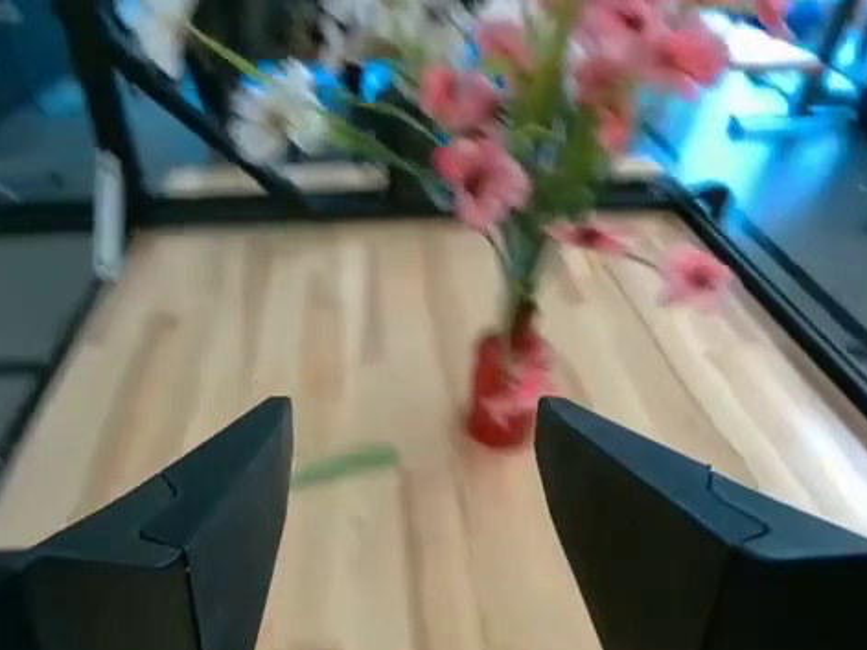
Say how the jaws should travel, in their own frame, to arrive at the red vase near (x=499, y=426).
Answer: 92 mm to the right, then 190 mm down, then 329 mm forward.
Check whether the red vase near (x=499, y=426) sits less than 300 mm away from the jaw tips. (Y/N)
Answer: N.
